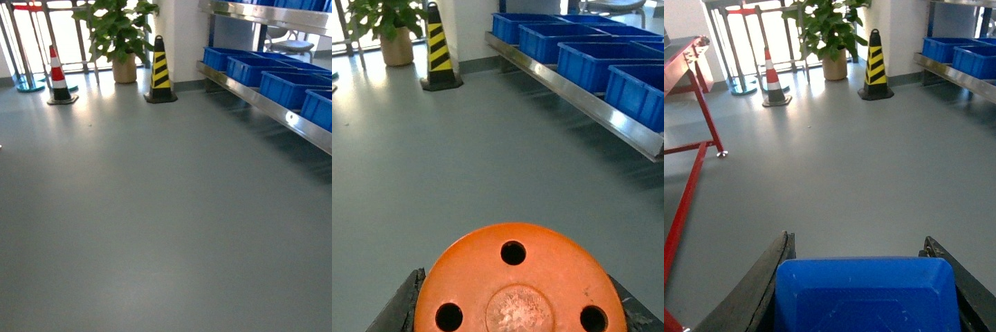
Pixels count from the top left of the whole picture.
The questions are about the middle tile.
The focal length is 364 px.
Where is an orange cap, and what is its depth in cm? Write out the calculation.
Position in the image: (519, 312)
Edge pixels: (416, 306), (620, 306)
Apparent size = 620 - 416 = 204 px
True size ≈ 4.1 cm
Depth = focal length · true size / apparent size = 364 · 4.1 / 204 = 7.3 cm
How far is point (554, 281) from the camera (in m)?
0.073
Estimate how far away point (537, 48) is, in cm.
226.6
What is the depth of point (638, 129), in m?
1.500
